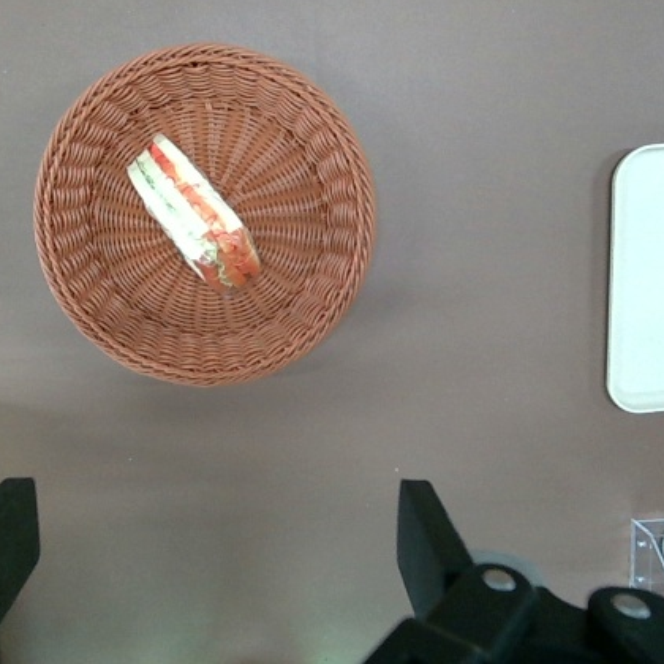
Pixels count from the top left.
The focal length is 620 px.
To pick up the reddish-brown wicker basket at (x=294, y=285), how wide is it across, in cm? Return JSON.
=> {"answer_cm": 29.2}
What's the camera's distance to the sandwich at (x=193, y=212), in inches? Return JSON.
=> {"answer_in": 18.4}
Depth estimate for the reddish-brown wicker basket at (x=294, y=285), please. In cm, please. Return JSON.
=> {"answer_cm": 58.1}
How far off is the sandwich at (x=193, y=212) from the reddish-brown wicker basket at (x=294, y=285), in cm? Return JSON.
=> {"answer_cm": 15.0}
